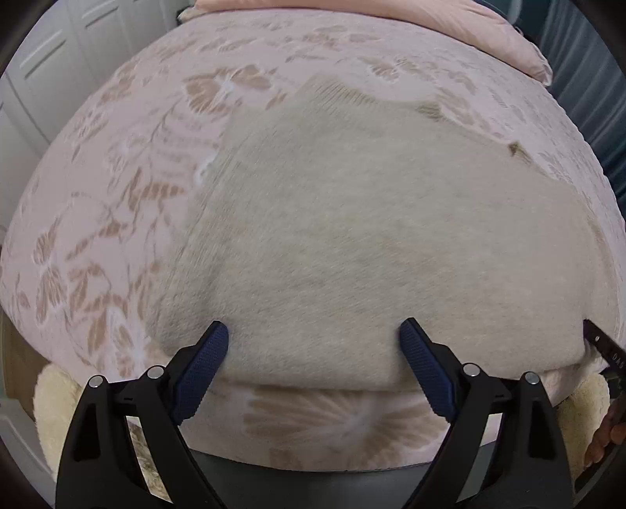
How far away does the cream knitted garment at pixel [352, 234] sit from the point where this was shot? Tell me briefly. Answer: About 5.2 inches from the camera.
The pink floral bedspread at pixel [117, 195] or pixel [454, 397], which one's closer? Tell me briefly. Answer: Pixel [454, 397], it seems.
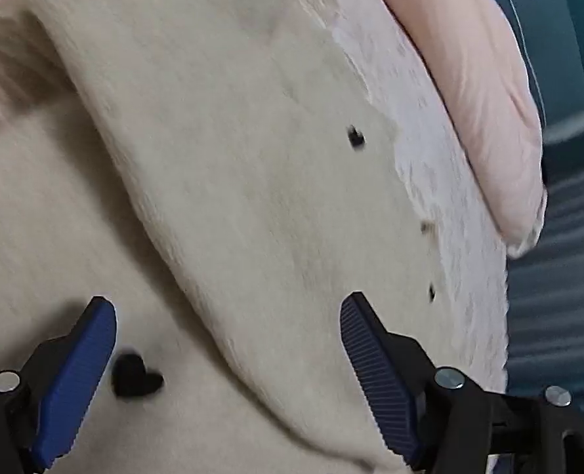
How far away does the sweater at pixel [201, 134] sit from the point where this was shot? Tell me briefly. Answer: About 6.8 inches from the camera.
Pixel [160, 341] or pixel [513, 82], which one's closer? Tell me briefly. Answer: Pixel [160, 341], it seems.
